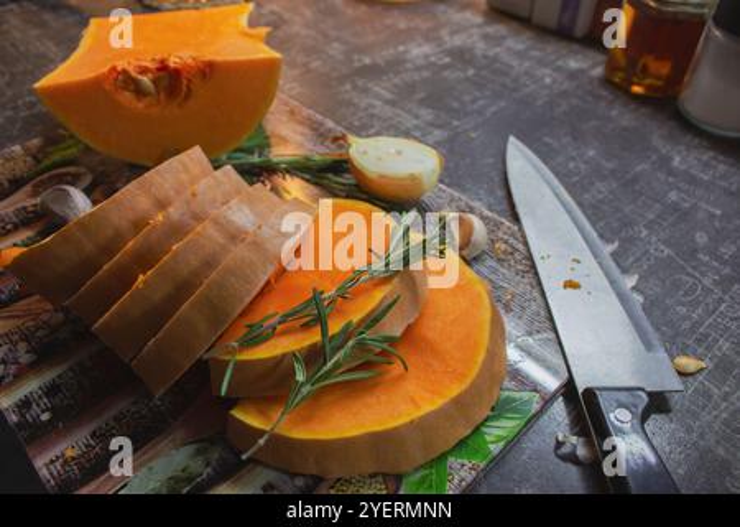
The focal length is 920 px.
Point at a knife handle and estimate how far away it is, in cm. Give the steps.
Location: (625, 442)
Endpoints: (602, 389), (650, 493)
Apparent span = sqrt((650 - 602)^2 + (493 - 389)^2) = 115 px
Physical span: about 5.7 cm
Distance = focal length * physical span / apparent span = 920 * 5.7 / 115 = 45.6 cm
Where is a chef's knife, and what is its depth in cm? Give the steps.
Location: (596, 325)
Endpoints: (517, 140), (658, 489)
Apparent span = sqrt((658 - 517)^2 + (489 - 140)^2) = 376 px
Physical span: about 21.5 cm
Distance = focal length * physical span / apparent span = 920 * 21.5 / 376 = 52.6 cm
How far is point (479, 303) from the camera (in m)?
0.50
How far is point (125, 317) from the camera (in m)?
0.47
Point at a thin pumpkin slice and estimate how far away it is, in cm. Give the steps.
Location: (395, 396)
Endpoints: (263, 461), (504, 336)
Apparent span = sqrt((504 - 263)^2 + (461 - 336)^2) = 271 px
Physical span: about 13.5 cm
Distance = focal length * physical span / apparent span = 920 * 13.5 / 271 = 45.8 cm
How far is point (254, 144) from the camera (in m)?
0.65
